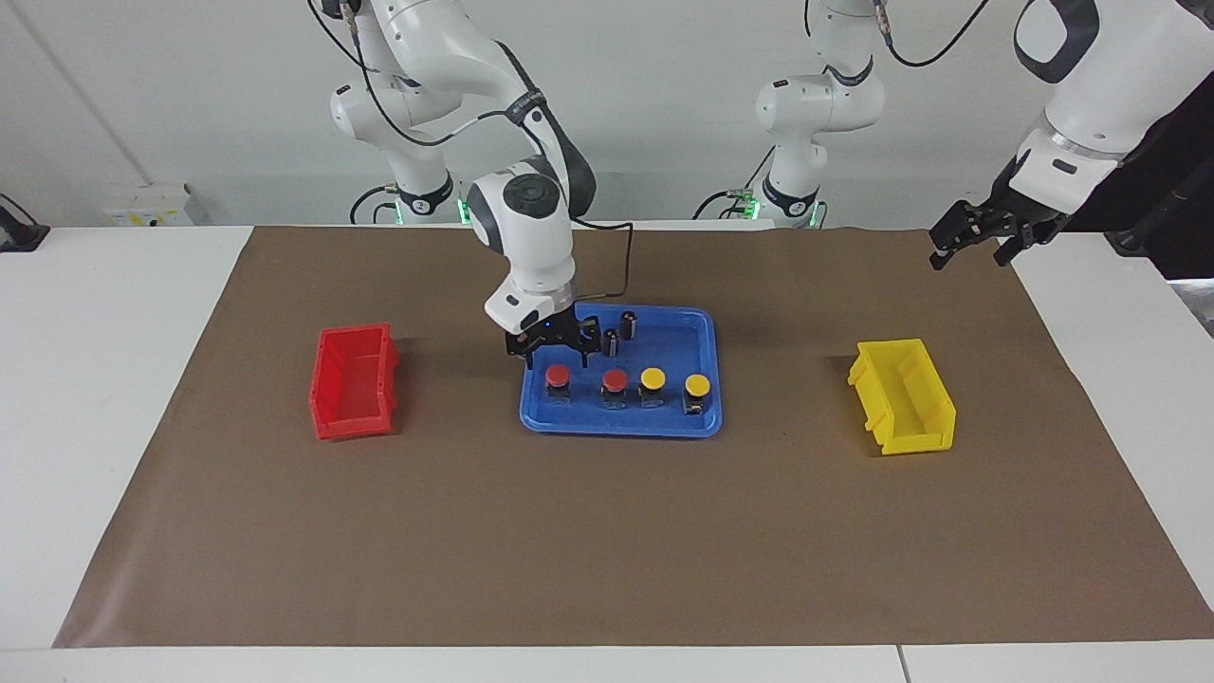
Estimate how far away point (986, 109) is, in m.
1.75
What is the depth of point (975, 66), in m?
1.64
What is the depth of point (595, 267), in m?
1.18
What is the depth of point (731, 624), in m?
0.80
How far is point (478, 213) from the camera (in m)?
0.76
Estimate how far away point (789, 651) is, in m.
0.78
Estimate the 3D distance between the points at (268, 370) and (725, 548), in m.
0.82
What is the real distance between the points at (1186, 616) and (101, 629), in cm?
149.8
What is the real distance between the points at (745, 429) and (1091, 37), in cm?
64.7
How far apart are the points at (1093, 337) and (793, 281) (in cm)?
56.8
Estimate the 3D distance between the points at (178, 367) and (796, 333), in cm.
111.0
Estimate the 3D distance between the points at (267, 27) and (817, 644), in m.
1.81
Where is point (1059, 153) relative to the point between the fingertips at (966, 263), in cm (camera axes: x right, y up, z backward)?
-2.6, 8.2, 18.9
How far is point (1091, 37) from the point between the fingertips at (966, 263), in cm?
28.9
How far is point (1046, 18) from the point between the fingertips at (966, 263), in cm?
28.9
